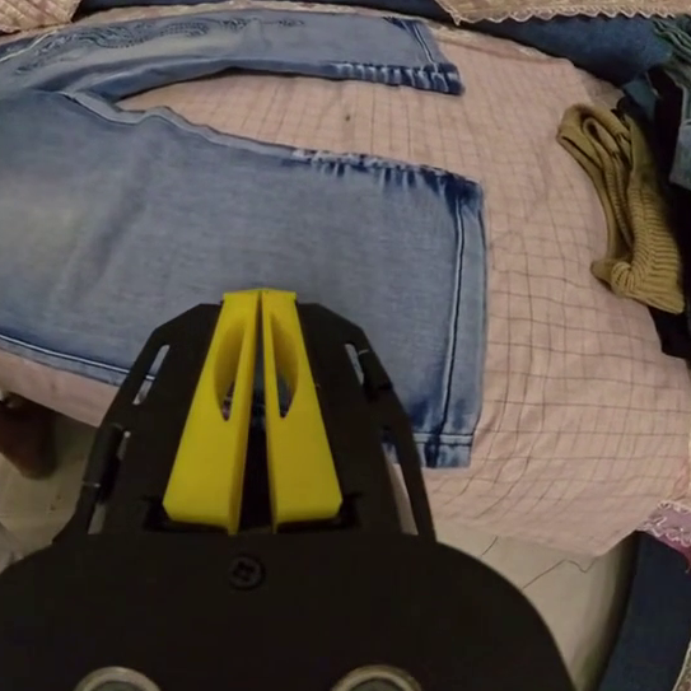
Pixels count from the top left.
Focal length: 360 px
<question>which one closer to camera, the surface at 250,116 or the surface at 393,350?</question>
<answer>surface at 393,350</answer>
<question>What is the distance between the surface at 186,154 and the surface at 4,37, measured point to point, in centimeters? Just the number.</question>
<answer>80.9</answer>
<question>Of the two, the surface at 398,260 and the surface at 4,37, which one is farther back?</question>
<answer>surface at 4,37</answer>
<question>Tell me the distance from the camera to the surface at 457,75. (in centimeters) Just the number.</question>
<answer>31.1</answer>
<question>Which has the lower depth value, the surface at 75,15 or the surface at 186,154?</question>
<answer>surface at 186,154</answer>
